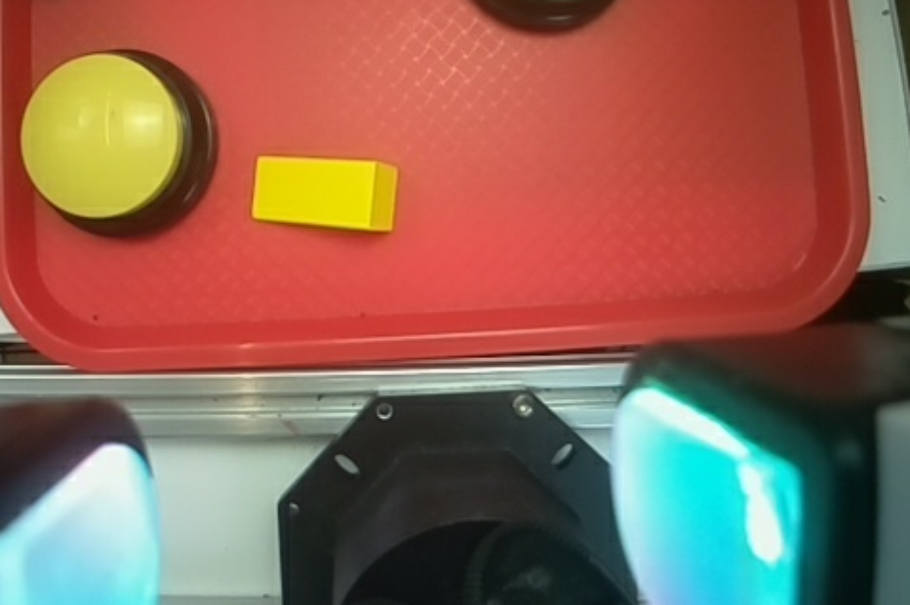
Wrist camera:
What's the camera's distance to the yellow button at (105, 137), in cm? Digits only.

26.4

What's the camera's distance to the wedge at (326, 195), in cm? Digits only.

27.8

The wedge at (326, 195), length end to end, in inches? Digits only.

2.6

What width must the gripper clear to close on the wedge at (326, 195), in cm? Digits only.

3.0

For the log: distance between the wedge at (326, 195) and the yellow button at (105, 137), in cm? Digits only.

9.7

